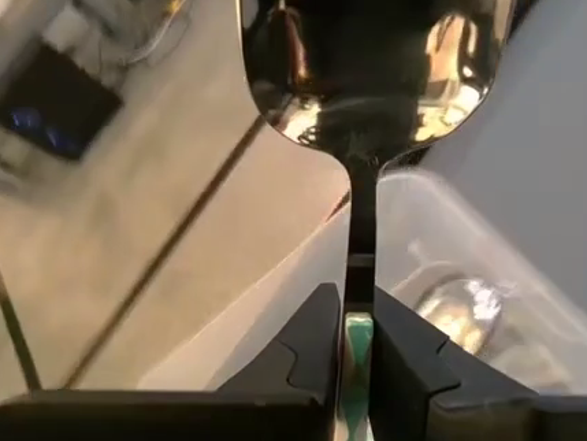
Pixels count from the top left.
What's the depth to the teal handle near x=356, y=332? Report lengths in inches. 3.3in
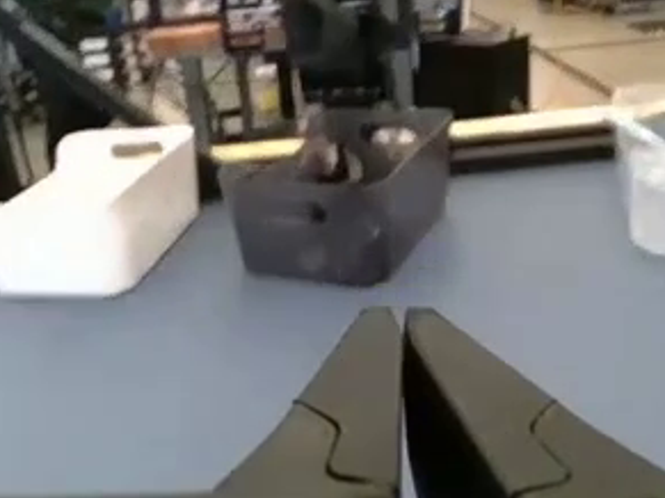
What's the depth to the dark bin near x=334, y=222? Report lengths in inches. 20.6in
